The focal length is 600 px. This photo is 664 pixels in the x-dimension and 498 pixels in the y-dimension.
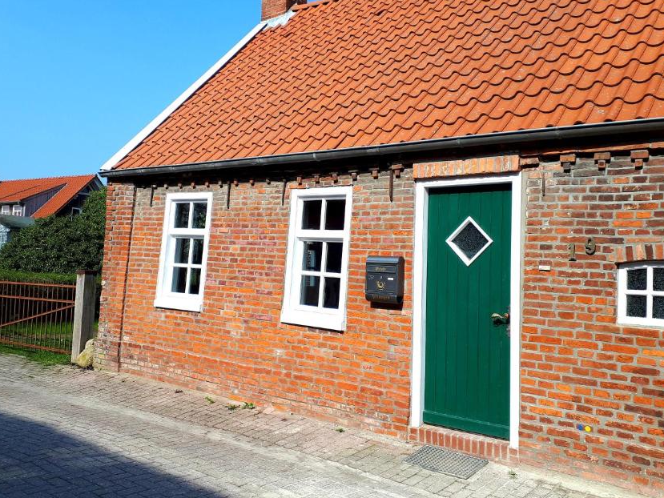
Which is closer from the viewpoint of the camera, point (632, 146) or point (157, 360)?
point (632, 146)

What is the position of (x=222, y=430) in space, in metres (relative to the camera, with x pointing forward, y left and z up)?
(7.36, 1.34, -2.21)

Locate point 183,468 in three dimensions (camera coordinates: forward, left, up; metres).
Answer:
(5.83, 1.43, -2.12)

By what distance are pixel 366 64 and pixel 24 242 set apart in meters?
16.8

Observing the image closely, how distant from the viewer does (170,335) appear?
9.43 metres

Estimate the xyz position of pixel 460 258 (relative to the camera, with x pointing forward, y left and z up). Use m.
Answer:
(6.75, -1.44, -0.10)

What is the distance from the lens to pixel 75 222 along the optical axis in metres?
21.3

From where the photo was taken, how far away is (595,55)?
6.67 m

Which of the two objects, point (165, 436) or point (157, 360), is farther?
point (157, 360)

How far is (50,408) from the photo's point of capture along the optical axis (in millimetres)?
8027

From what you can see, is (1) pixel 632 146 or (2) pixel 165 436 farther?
(2) pixel 165 436

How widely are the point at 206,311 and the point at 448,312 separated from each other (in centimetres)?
390

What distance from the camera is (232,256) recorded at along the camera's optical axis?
347 inches

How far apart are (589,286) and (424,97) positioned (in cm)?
324

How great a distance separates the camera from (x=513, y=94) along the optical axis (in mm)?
6814

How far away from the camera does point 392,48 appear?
9.23m

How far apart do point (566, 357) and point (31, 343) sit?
10913 mm

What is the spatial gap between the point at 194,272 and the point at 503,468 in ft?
18.5

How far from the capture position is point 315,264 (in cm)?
823

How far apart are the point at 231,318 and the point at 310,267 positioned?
146 cm

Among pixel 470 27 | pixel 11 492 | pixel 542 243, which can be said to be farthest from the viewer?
pixel 470 27

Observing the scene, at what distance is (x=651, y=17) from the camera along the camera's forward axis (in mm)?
6783

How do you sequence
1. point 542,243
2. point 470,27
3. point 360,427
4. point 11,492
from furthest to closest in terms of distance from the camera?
point 470,27, point 360,427, point 542,243, point 11,492
